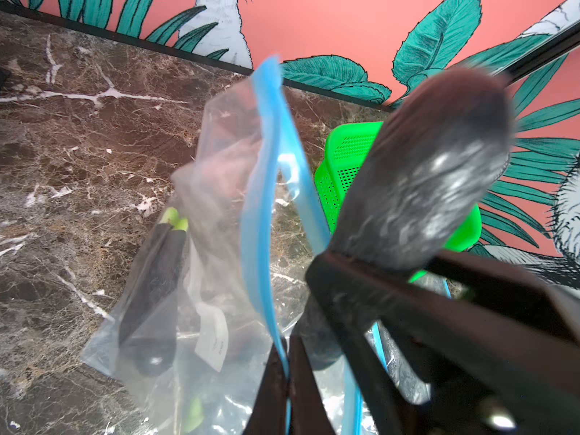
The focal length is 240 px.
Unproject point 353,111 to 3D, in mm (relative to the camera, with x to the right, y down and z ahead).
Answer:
(152, -237, 578)

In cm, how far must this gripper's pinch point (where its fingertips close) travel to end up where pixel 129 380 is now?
29.7

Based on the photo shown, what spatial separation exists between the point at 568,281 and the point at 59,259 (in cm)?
89.9

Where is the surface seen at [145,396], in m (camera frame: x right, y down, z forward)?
(-0.170, 0.197, 0.291)

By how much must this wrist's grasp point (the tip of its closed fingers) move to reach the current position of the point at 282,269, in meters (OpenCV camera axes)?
(-0.011, 0.032, 0.309)

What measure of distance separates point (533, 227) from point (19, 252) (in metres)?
0.925

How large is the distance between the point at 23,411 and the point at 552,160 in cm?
95.9

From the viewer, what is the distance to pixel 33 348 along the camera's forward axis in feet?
0.847

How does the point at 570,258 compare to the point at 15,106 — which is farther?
the point at 570,258

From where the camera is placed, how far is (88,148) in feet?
1.041

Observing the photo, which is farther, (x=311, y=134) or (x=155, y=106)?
(x=311, y=134)

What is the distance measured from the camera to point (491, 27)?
489 mm

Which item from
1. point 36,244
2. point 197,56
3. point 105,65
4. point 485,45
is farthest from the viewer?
point 485,45

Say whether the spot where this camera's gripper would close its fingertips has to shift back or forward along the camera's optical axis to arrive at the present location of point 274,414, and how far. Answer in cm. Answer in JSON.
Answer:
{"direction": "back", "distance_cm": 3.4}

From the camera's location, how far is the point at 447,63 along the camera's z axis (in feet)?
1.867

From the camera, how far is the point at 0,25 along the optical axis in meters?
0.300

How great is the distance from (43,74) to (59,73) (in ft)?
0.053

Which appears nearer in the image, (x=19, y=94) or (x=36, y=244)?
(x=36, y=244)

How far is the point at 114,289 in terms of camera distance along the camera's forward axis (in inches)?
11.78

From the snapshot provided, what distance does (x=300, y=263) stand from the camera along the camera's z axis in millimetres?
423

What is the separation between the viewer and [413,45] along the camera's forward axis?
0.508 m

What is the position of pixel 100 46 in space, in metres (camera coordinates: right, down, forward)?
(-0.278, -0.236, 0.349)

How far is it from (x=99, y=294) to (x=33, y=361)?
0.255 ft

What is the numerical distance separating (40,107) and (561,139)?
3.098ft

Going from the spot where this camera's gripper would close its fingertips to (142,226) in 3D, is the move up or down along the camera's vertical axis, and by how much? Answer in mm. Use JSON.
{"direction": "up", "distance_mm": 38}

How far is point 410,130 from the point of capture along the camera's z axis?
0.065 meters

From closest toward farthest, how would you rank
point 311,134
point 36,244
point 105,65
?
point 36,244 < point 105,65 < point 311,134
